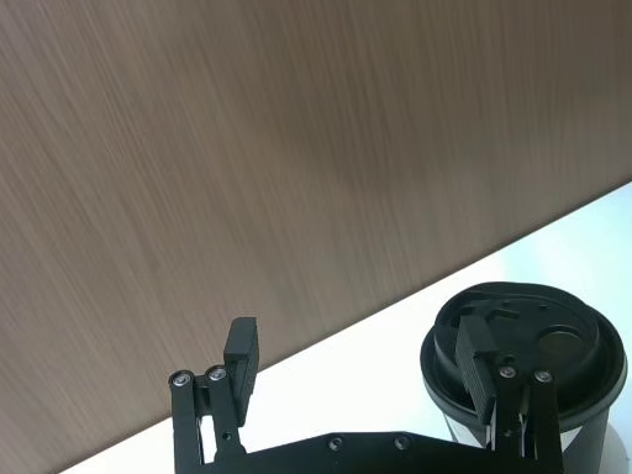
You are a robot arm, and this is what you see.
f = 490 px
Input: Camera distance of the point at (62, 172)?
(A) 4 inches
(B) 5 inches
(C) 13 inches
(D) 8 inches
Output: C
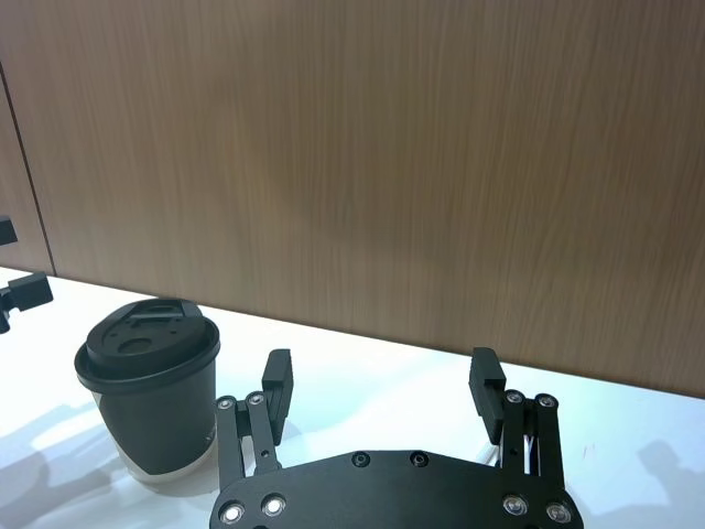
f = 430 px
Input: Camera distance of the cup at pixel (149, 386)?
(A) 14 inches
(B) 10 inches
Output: B
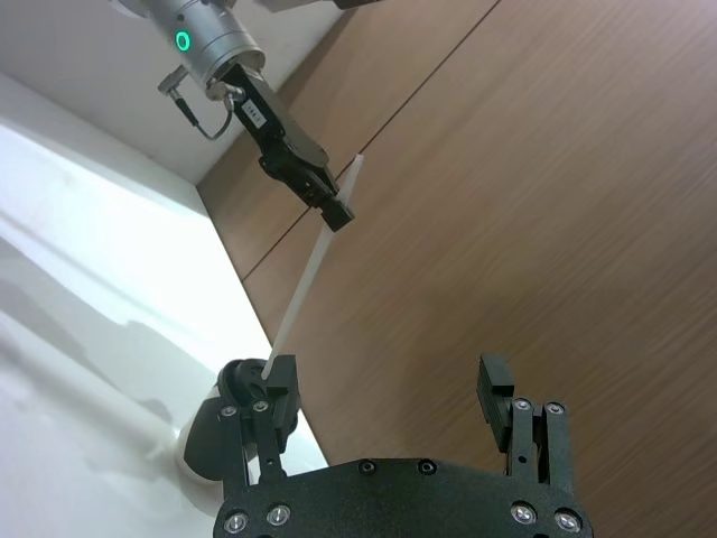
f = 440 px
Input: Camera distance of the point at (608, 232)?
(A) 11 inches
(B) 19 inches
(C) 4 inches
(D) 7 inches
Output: B
